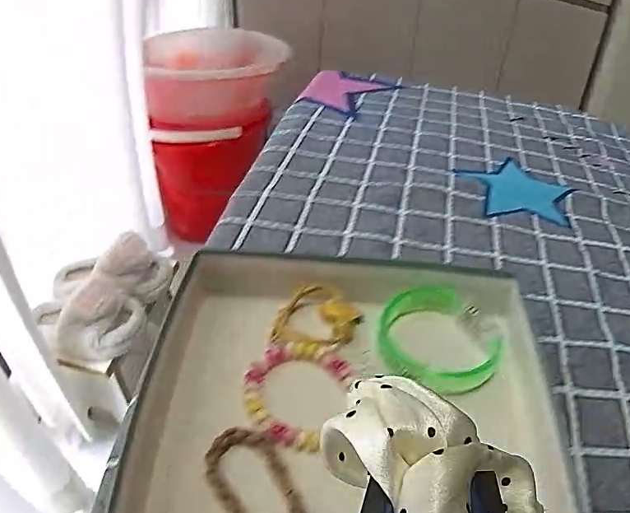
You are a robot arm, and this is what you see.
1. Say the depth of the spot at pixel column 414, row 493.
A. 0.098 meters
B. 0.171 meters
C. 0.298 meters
A.
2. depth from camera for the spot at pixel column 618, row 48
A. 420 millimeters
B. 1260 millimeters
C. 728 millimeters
B.
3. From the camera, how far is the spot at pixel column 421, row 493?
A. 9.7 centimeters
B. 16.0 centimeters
A.
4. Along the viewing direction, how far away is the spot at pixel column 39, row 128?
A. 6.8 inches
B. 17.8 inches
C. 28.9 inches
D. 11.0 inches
C.
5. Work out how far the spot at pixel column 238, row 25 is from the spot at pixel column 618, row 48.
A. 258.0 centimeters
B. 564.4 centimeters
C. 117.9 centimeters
C.
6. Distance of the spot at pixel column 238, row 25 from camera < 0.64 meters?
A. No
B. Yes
A.
